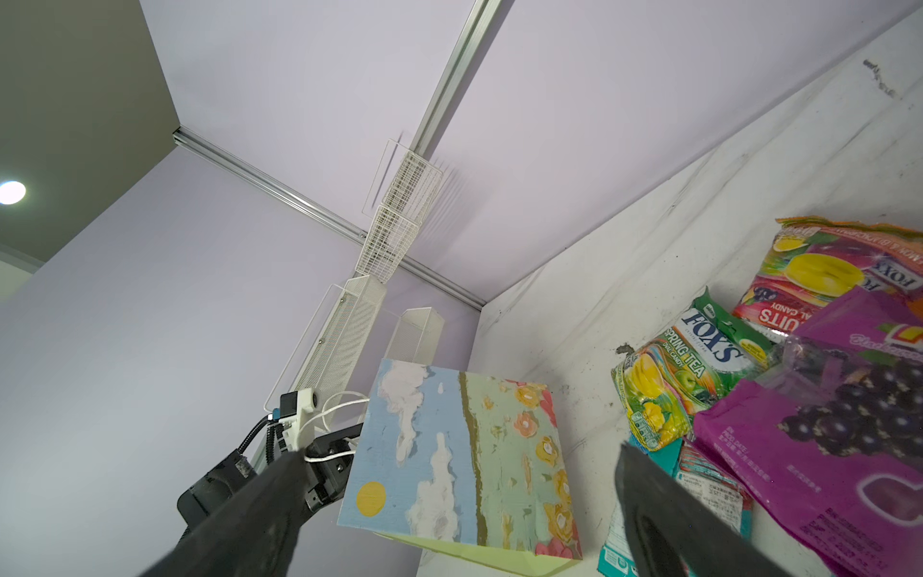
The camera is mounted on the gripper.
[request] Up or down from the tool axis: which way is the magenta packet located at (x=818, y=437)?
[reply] down
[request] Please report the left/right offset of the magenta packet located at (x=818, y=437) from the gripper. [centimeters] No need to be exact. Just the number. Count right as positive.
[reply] 22
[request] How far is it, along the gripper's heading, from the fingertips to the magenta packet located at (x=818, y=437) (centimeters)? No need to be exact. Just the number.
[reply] 8
